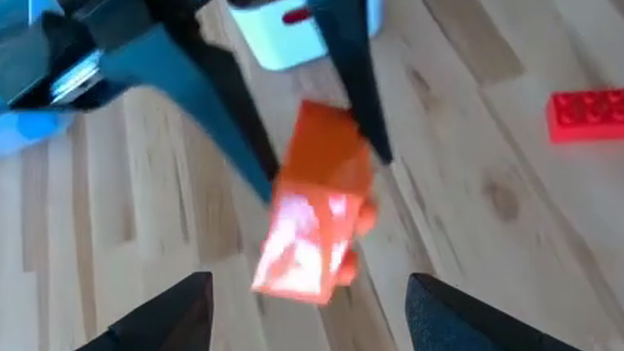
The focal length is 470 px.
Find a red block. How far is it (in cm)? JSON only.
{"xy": [614, 112], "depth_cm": 32.2}
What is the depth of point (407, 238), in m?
0.340
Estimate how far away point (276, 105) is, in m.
0.421
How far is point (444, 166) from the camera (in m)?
0.356
